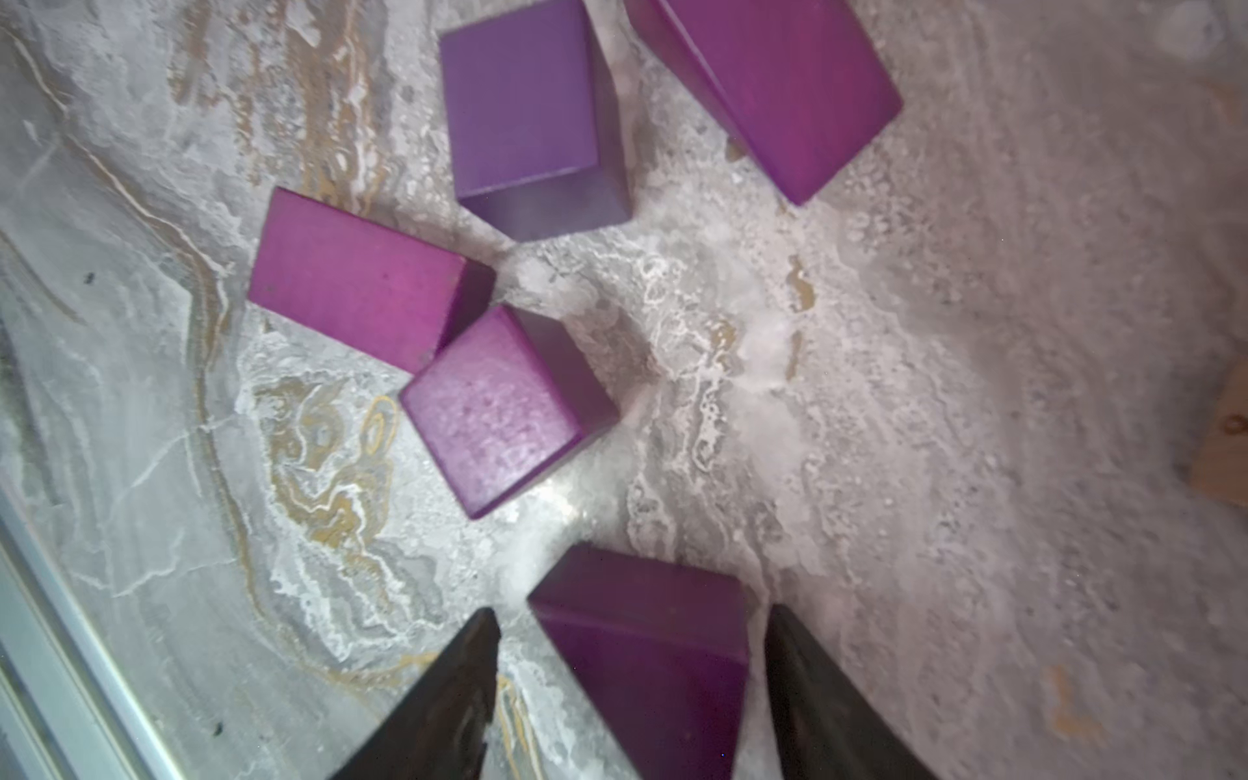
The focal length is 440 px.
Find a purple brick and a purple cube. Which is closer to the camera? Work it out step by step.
Purple brick: pixel (361, 283), depth ≈ 10.6 cm
Purple cube: pixel (509, 402), depth ≈ 8.3 cm
Comparison: 8.3 < 10.6
Answer: purple cube
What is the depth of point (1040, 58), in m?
0.089
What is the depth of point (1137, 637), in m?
0.087
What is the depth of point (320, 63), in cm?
12.5
